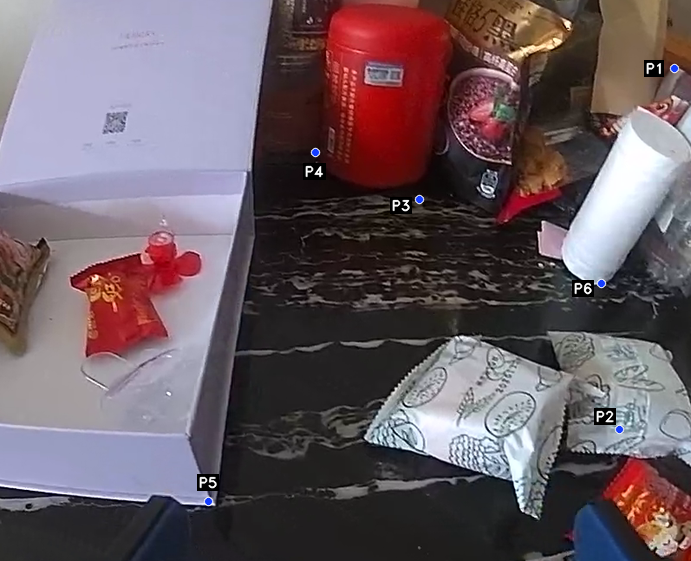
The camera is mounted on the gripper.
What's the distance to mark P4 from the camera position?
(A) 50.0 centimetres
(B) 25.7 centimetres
A
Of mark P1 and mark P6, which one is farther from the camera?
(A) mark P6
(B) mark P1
B
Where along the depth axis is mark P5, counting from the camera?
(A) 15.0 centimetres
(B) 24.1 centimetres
B
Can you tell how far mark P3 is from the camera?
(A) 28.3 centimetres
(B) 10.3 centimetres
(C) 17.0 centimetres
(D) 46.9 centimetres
D
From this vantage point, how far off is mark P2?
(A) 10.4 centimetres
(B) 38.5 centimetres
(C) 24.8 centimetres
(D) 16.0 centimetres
C
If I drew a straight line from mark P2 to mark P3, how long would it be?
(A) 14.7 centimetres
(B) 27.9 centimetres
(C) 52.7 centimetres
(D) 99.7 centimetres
B
